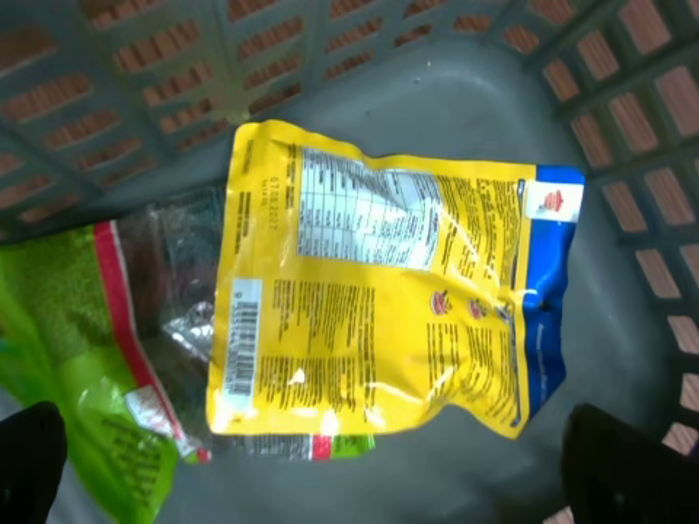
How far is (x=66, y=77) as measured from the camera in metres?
0.125

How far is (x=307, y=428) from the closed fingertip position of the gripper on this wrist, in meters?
0.102

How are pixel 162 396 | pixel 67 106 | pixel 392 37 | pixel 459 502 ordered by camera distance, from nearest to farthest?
pixel 67 106
pixel 162 396
pixel 392 37
pixel 459 502

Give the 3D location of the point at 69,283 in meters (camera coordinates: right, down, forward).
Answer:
(-0.115, 0.009, 0.184)

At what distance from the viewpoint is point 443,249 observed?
0.220 meters

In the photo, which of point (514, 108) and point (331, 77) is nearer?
point (331, 77)

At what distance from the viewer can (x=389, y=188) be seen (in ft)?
0.697

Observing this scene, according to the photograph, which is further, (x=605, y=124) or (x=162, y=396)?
(x=605, y=124)

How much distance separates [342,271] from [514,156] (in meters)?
0.113

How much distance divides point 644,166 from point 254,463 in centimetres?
22.4

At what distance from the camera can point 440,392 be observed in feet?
0.679

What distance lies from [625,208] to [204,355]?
20.5cm

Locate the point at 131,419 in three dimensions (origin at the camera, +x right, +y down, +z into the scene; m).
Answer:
(-0.085, 0.062, 0.177)

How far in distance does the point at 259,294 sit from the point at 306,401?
0.154 feet

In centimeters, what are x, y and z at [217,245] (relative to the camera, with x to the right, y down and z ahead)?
(-5.7, -0.7, 20.1)

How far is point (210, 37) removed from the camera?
0.142 m

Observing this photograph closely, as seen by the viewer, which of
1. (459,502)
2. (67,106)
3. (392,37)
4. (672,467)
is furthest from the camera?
(459,502)

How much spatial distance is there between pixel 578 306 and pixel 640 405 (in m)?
0.057

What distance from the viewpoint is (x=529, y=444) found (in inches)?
9.68

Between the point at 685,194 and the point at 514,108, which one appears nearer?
the point at 685,194

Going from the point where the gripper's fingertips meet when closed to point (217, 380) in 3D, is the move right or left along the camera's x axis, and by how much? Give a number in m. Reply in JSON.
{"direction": "left", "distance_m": 0.043}

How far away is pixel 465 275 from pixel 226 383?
118mm

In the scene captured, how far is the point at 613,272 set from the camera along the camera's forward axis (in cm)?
25.0

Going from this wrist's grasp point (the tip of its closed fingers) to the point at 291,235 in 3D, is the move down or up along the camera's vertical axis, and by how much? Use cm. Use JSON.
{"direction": "up", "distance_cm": 4.5}

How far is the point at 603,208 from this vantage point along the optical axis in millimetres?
245

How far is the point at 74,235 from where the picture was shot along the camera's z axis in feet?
0.626

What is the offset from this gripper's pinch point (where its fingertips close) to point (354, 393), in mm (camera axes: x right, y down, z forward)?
(11, 20, 102)
